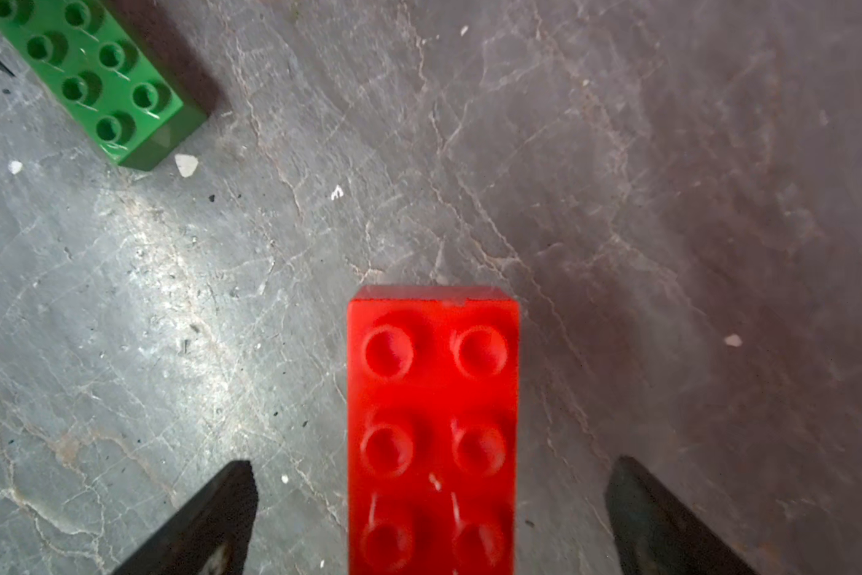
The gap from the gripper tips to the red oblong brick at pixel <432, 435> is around 29 millimeters.
